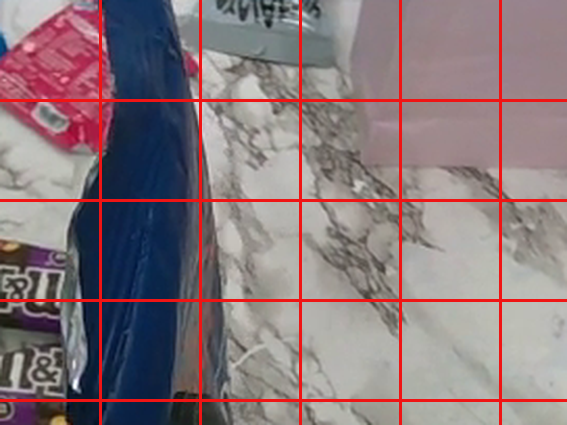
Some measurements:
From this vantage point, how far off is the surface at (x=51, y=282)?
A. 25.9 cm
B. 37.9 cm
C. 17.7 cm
B. 37.9 cm
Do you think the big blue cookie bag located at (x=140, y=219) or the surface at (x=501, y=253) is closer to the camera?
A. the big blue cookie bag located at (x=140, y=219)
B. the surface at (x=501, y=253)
A. the big blue cookie bag located at (x=140, y=219)
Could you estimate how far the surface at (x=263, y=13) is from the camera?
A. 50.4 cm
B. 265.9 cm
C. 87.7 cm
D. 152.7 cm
A. 50.4 cm
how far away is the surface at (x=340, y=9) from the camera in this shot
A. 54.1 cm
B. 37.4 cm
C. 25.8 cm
A. 54.1 cm
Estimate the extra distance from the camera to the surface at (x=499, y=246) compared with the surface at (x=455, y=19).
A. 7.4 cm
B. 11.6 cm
A. 7.4 cm
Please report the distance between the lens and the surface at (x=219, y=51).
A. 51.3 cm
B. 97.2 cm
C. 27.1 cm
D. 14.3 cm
A. 51.3 cm
